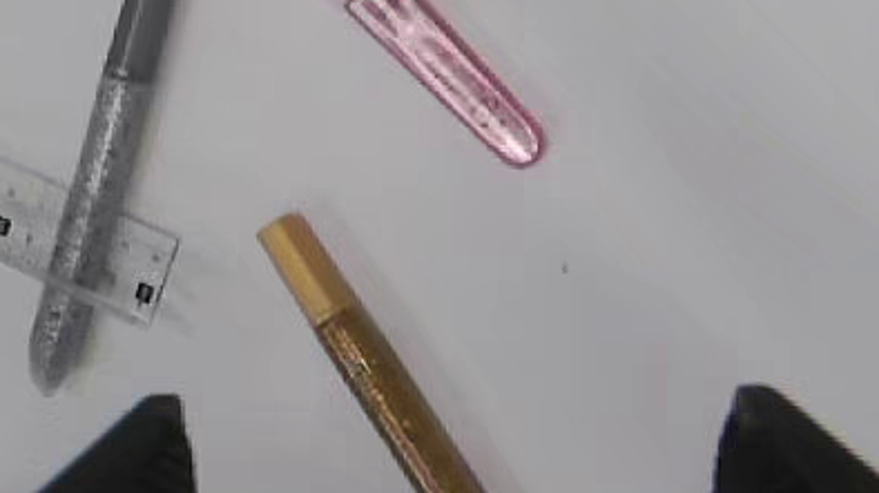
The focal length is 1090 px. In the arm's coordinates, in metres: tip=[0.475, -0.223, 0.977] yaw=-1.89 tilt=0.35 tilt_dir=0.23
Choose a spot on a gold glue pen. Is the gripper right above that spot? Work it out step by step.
Gold glue pen: pixel (395, 413)
Where the gripper would land: (560, 192)
Error right in the picture ≈ -0.044 m
Error up in the picture ≈ -0.061 m
Picture right, in the arm's axes = (cos(yaw), sin(yaw)) = (cos(-1.89), sin(-1.89)) = (-0.314, -0.949)
Picture up, in the arm's axes = (-sin(yaw), cos(yaw)) = (0.949, -0.314)
Move = error right × picture right + error up × picture up = -0.044 × (-0.314, -0.949) + (-0.061) × (0.949, -0.314) = (-0.044, 0.061) m
Target = tip + move = (0.475, -0.223) + (-0.044, 0.061) = (0.431, -0.162) m
Distance to move = √((-0.044)² + 0.061²) = 0.075 m
Lined up (within 0.02 m)? 0.075 ≥ 0.02, so no
